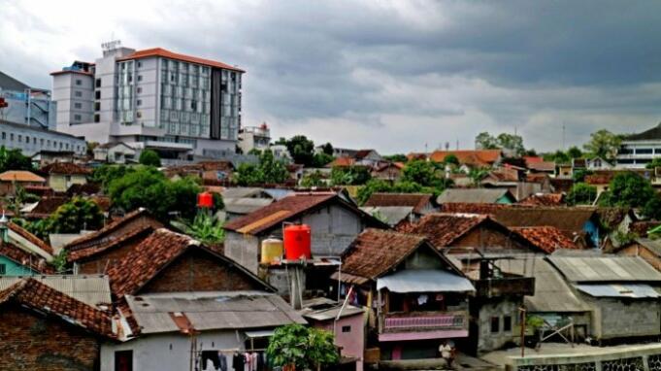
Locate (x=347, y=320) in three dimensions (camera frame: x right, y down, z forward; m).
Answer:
(0.47, 3.85, 20.12)

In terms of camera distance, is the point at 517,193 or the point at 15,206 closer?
the point at 15,206

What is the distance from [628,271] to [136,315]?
1848cm

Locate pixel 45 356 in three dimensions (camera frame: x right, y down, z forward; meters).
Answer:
(-6.29, 3.78, 15.49)

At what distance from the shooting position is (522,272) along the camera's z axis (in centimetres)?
2677

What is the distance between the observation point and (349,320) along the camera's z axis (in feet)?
66.2

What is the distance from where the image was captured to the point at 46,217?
4791cm

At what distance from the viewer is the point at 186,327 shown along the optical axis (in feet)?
57.6

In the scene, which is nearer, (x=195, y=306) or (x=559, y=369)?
(x=559, y=369)

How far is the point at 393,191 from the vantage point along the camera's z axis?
68.9 meters

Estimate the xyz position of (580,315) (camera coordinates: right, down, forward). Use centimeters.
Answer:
(901, 466, 2528)

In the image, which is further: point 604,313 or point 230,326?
point 604,313

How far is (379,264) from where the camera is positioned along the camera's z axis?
74.1 feet

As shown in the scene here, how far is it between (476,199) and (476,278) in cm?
3857

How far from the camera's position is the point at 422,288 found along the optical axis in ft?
71.2

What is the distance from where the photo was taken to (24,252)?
29.3 meters

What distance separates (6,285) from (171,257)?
18.4 feet

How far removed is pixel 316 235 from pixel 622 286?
1145 centimetres

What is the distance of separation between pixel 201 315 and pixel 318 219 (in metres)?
8.84

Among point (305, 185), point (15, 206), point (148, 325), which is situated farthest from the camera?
point (305, 185)

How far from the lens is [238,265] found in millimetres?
20484

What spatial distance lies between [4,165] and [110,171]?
11655mm

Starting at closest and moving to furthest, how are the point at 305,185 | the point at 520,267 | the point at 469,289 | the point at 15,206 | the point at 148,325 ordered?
the point at 148,325 → the point at 469,289 → the point at 520,267 → the point at 15,206 → the point at 305,185
